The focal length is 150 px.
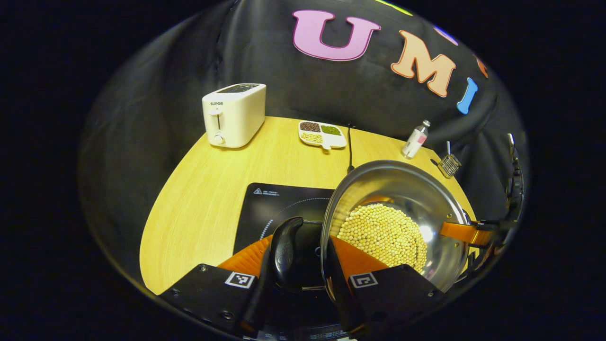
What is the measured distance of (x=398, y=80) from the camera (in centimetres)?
39.8

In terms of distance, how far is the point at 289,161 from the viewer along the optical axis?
377 millimetres

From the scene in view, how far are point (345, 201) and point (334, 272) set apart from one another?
0.112m

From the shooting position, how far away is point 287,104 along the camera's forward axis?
550mm

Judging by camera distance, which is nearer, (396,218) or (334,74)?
(396,218)

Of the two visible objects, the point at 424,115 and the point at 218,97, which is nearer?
the point at 218,97

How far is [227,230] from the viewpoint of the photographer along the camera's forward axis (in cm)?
21.9

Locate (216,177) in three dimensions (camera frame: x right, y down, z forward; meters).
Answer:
(-0.194, 0.009, 0.298)

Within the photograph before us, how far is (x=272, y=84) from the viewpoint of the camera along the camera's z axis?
48.4cm

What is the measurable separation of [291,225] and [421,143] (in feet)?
1.879

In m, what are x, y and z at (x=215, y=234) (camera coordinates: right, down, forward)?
(-0.151, 0.117, 0.208)

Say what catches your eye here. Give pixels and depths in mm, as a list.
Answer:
- round stainless-steel pot (402, 199): 216 mm

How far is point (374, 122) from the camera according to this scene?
57.7 cm

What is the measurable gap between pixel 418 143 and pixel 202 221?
68.7cm

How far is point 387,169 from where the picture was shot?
7.50 inches

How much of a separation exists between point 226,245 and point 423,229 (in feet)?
1.106

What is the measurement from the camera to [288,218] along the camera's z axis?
0.695 feet

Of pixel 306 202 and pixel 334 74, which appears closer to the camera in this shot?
pixel 306 202
